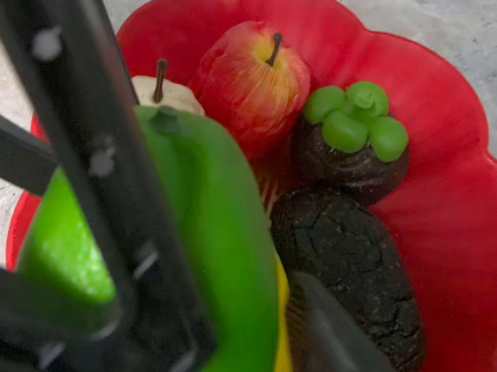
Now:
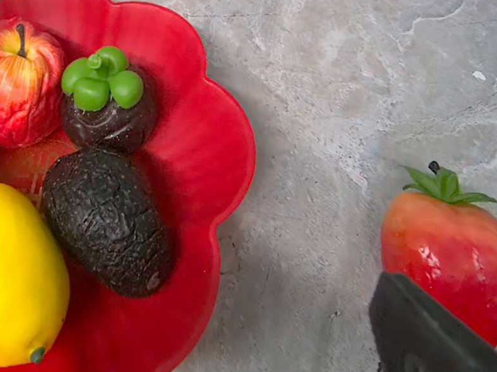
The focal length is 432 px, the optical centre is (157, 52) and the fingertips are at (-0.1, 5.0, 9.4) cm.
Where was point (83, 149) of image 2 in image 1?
[320, 188]
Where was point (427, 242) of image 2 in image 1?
out of view
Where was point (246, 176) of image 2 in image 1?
out of view
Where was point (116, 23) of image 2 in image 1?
[364, 53]
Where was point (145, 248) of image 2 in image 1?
[408, 345]
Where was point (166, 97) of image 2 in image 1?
[415, 155]
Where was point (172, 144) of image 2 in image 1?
[418, 214]
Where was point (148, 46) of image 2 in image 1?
[396, 89]
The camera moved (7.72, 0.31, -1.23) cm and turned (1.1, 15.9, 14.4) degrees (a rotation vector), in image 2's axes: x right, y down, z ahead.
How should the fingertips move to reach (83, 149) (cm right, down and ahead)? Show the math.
In image 1: (320, 188)
Lens distortion: small
Without the rotation = (320, 188) rotated by (-1.1, -15.9, -14.4) degrees = (222, 160)
Parallax in x = 222 − 83 = 139 px
Pixels from centre = 222 − 157 = 65 px
Depth = (focal length × move right − pixels from centre × move ahead) / parallax = (432 × 7.72 − 65 × (-1.23)) / 139 = (3335.04 − (-79.95)) / 139 = 3414.99 / 139 = 24.6 cm
Right of the camera ≈ -4.2 cm
Down from the camera ≈ 5.2 cm
From the fingertips = (right, down, depth) − fingertips = (-4.2, 5.2, 24.6) − (-0.1, 5.0, 9.4) = (-4.1, 0.2, 15.2) cm
Between the fingers? no
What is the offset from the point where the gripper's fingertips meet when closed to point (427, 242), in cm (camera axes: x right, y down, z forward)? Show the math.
In image 1: out of view, so can't triangulate
Estimated depth ≈ 20.7 cm
Right of the camera ≈ 12.9 cm
Down from the camera ≈ 8.5 cm
From the fingertips = (right, down, depth) − fingertips = (12.9, 8.5, 20.7) − (-0.1, 5.0, 9.4) = (13.0, 3.5, 11.3) cm
Between the fingers? no
